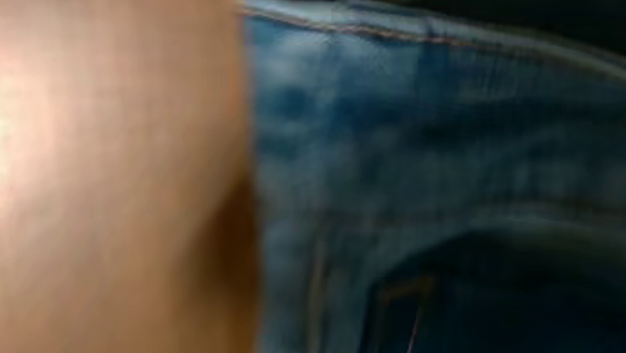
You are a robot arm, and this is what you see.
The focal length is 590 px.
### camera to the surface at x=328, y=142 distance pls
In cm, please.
9.9 cm

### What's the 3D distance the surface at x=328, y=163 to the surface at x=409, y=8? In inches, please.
1.1 in

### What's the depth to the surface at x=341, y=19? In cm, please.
9.4 cm

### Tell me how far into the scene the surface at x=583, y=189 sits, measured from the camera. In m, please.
0.105 m

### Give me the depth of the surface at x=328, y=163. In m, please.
0.100 m

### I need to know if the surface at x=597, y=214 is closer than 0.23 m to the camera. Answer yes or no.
Yes

